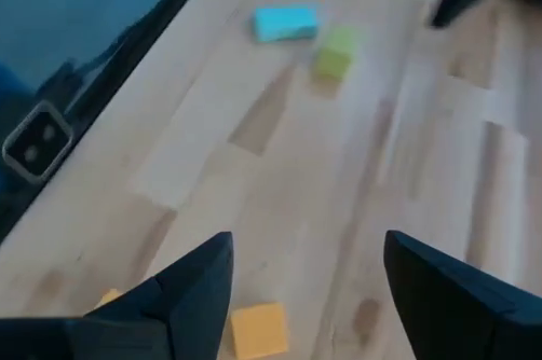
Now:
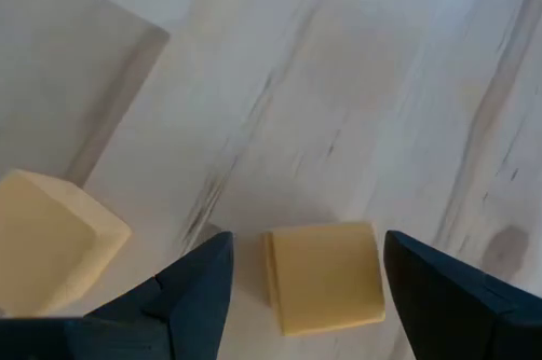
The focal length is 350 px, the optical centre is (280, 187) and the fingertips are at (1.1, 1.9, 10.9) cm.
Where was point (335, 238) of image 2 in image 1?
[262, 310]
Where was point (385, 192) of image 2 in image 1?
[295, 285]
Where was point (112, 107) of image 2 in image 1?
[149, 251]
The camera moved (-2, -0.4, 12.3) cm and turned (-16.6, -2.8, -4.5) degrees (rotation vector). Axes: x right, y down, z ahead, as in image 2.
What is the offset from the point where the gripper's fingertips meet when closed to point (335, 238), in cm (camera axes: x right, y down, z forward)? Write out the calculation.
In image 1: (262, 310)
Lens distortion: small
With the camera's turn undone = (262, 310) rotated by (16.6, 2.8, 4.5) degrees = (275, 203)
Parallax in x = 275 - 335 = -60 px
Pixels from centre = 275 - 280 = -5 px
Depth = (focal length * move right - pixels from centre * move ahead) / parallax = (350 * (-2) - (-5) * 12.3) / (-60) = (-700 - (-61.5)) / (-60) = -638.5 / (-60) = 10.6 cm
Right of the camera = (x - centre x) * depth / focal length = (335 - 280) * 10.6 / 350 = 1.7 cm
Down from the camera = (y - centre y) * depth / focal length = (238 - 187) * 10.6 / 350 = 1.5 cm
Offset = (right, down, depth) - fingertips = (1.7, 1.5, 10.6) - (1.1, 1.9, 10.9) = (0.6, -0.4, -0.3) cm
Is that point where the fingertips would close? yes
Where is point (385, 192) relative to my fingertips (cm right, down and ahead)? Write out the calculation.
In image 1: (295, 285)
Lens distortion: small
With the camera's turn undone = (295, 285) rotated by (16.6, 2.8, 4.5) degrees = (308, 183)
Parallax in x = 308 - 385 = -77 px
Pixels from centre = 308 - 280 = 28 px
Depth = (focal length * move right - pixels from centre * move ahead) / parallax = (350 * (-2) - 28 * 12.3) / (-77) = (-700 - 344.4) / (-77) = -1044.4 / (-77) = 13.6 cm
Right of the camera = (x - centre x) * depth / focal length = (385 - 280) * 13.6 / 350 = 4.1 cm
Down from the camera = (y - centre y) * depth / focal length = (192 - 187) * 13.6 / 350 = 0.2 cm
Offset = (right, down, depth) - fingertips = (4.1, 0.2, 13.6) - (1.1, 1.9, 10.9) = (3.0, -1.7, 2.7) cm
Is that point where the fingertips would close? no
